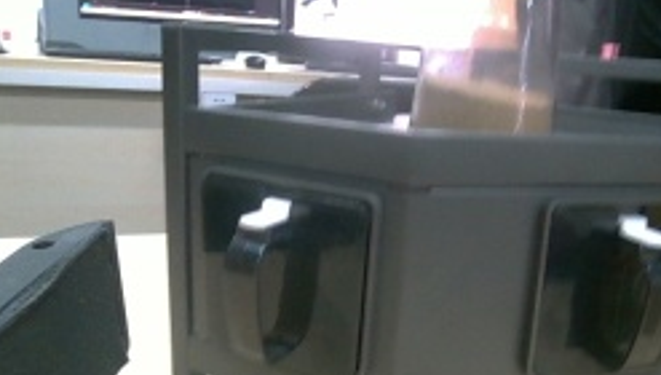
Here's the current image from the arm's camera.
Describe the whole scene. A dark grey rack stands in the foreground, with two glossy dark panels that have curved handles and white tabs. A clear container with something brown in it sits on top, and a black object is at the lower left. Behind the rack is a light-coloured desk with a screen on it, and bright light washes out part of the background.
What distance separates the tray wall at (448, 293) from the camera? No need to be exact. 22 cm
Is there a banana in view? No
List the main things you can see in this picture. Dark rack with handled drawers or bins, clear container, screen, desk, black object
